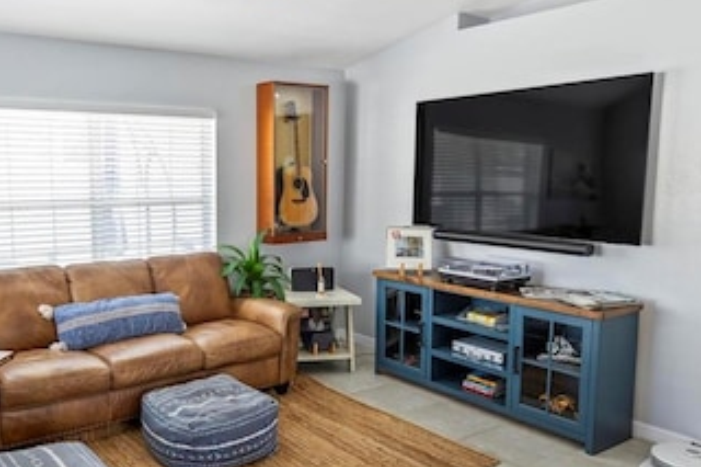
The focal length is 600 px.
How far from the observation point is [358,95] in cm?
525

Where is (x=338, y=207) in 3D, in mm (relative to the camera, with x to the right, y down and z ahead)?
(-148, -231, 5381)

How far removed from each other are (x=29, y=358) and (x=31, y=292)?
54 cm

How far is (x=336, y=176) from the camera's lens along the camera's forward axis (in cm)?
534

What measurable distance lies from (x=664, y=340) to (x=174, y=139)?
334 centimetres

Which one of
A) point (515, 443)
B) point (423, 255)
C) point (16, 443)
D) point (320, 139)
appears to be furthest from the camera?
point (320, 139)

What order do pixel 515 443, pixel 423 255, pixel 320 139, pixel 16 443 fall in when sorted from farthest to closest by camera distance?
pixel 320 139
pixel 423 255
pixel 515 443
pixel 16 443

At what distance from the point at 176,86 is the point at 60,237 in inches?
55.6

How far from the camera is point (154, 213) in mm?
4345

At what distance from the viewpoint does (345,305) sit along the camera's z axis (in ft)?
15.4

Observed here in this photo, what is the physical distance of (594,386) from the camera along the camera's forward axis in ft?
11.2

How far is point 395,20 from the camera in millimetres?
4384

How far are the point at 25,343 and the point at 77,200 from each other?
1068 millimetres

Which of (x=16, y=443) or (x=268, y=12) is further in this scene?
(x=268, y=12)

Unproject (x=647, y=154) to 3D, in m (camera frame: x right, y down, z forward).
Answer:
(1.52, -0.42, 3.56)

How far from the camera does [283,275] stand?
15.7ft

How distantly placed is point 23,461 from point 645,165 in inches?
133

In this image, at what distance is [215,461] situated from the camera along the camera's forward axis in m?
2.85

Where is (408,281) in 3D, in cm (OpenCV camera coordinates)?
(36, 33, 428)

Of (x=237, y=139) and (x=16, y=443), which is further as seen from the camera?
(x=237, y=139)

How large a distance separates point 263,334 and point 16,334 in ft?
5.04

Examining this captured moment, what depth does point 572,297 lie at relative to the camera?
366 cm

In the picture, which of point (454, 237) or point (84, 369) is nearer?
point (84, 369)
